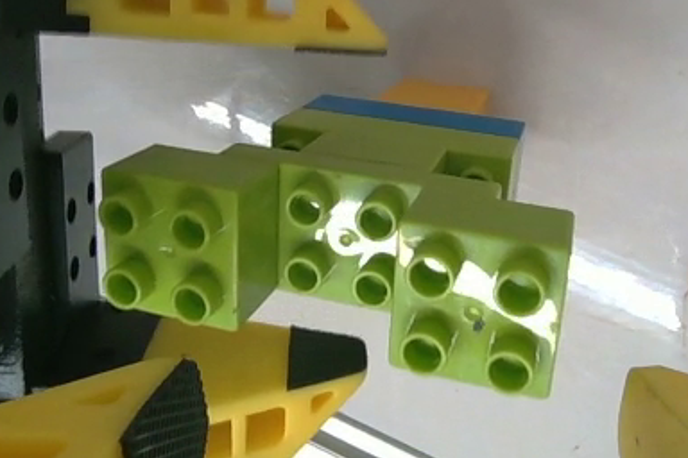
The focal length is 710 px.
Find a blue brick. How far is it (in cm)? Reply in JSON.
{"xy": [344, 106], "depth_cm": 19.5}
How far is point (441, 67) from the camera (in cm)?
24.9
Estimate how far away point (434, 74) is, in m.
0.250
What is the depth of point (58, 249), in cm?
17.6
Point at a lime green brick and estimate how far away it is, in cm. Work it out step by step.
Position in the image: (190, 224)
Endpoints: (102, 224), (276, 249)
Size in pixels = sqrt((276 - 102)^2 + (249 - 224)^2) = 176 px
Physical size ≈ 3.6 cm
Depth = focal length * physical size / size in pixels = 710 * 3.6 / 176 = 14.5 cm
